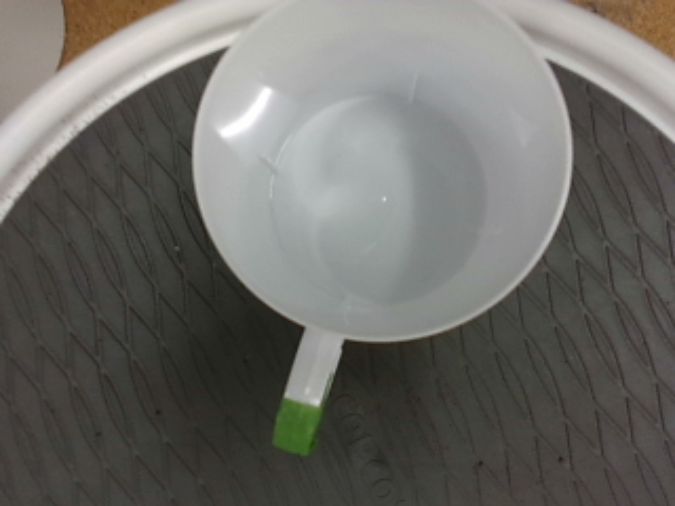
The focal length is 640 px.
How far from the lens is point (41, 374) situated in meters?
0.205

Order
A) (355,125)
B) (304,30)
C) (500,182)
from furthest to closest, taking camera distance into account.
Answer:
1. (355,125)
2. (500,182)
3. (304,30)

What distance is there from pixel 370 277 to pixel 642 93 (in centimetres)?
10.0

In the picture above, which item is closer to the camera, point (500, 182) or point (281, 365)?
point (500, 182)

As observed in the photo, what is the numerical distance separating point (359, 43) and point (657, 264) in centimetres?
11.5

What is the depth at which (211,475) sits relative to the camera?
200 mm

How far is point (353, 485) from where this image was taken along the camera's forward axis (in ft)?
0.647

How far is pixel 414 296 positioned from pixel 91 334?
0.336 ft

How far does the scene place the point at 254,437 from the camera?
20.0 centimetres

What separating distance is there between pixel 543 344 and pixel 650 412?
0.037m

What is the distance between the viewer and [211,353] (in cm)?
20.4

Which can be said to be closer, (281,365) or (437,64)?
(437,64)

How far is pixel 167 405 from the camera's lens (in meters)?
0.202

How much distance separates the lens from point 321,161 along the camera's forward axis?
0.197m

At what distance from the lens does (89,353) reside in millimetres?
205

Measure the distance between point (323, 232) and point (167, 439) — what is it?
0.263 feet

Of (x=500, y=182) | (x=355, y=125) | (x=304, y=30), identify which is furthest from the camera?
(x=355, y=125)

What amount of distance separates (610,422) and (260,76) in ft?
0.468

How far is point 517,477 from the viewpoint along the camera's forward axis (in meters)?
0.195

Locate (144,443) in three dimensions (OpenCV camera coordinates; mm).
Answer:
(-63, 59, 201)

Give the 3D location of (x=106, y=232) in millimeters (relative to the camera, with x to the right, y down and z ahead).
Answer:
(-77, -6, 208)

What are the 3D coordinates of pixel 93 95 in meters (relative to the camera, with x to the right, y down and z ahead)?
(-0.081, -0.050, 0.206)

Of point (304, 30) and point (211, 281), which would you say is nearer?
point (304, 30)
